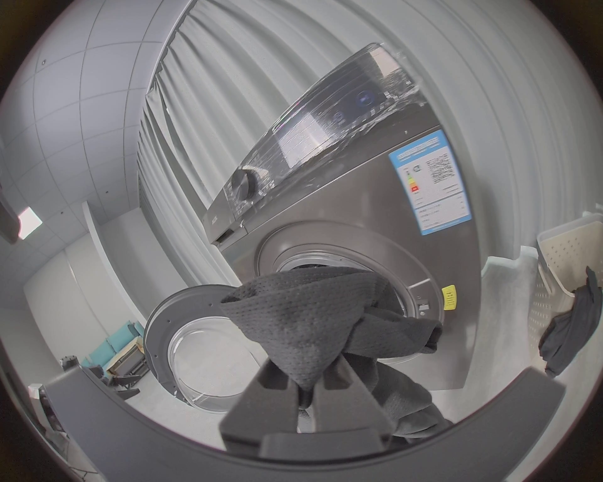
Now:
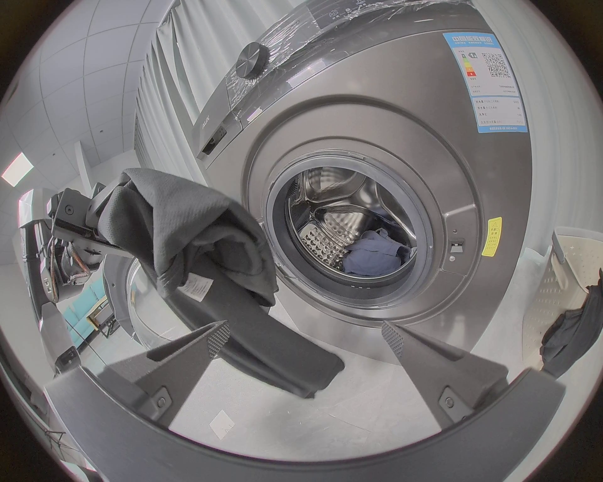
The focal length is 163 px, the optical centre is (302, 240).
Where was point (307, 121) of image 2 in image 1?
[294, 232]
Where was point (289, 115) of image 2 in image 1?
[280, 228]
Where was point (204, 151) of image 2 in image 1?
[218, 240]
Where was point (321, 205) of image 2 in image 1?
hidden
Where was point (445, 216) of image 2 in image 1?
[408, 288]
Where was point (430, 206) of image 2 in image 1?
[395, 283]
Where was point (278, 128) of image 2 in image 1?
[274, 235]
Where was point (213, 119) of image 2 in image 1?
[220, 220]
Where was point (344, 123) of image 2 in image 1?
[321, 235]
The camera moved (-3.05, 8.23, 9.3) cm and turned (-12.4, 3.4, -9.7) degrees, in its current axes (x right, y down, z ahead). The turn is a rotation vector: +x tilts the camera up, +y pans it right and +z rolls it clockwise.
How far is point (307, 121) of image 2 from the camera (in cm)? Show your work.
In image 1: (294, 232)
Lens distortion: too large to triangulate
Estimated depth ≈ 19.5 cm
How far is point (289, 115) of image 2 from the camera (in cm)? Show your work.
In image 1: (280, 228)
Lens distortion: too large to triangulate
Estimated depth ≈ 19.7 cm
